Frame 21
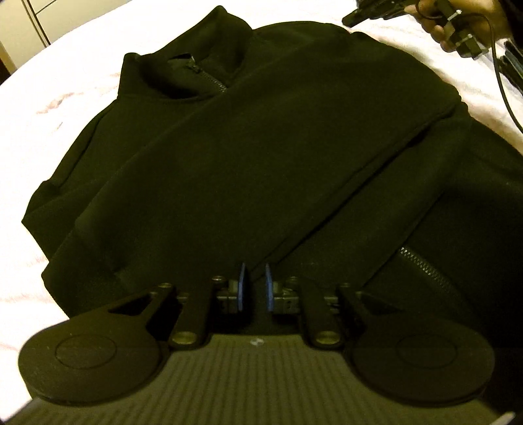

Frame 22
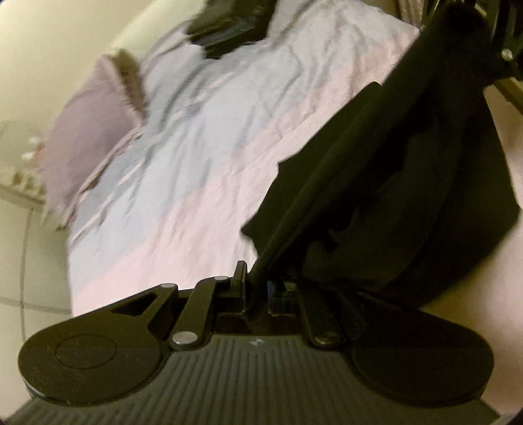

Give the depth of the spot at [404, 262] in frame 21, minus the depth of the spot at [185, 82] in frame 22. -0.546 meters
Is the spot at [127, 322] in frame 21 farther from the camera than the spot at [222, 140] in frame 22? no
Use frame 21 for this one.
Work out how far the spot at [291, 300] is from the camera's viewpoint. 0.102 meters
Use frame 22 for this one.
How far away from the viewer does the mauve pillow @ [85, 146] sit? 0.774 meters
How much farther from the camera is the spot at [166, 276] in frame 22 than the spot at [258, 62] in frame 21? 0.276 meters
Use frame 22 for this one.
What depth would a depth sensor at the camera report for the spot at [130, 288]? 0.580 meters
